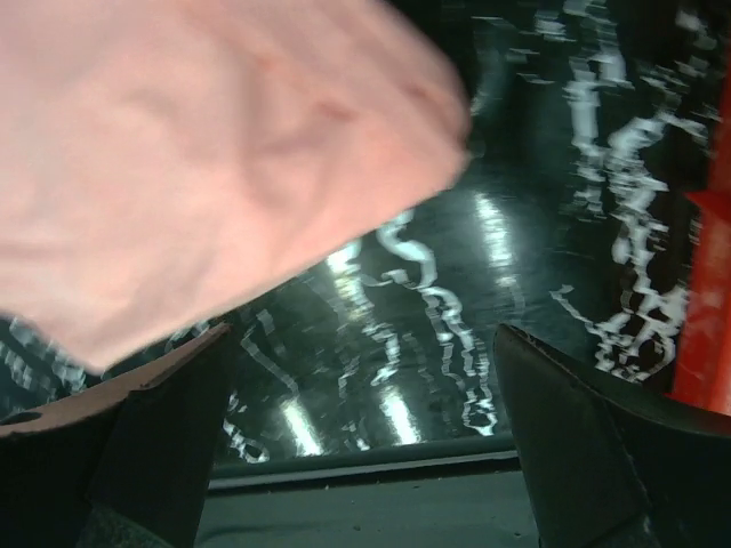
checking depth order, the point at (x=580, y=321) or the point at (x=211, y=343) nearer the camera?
The point at (x=211, y=343)

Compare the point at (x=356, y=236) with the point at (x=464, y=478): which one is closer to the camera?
The point at (x=356, y=236)

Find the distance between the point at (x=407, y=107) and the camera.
Roughly 238 mm

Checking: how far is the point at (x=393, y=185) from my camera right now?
Roughly 266 mm

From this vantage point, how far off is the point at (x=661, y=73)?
Roughly 225 mm

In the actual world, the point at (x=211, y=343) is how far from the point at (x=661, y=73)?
Roughly 249 mm

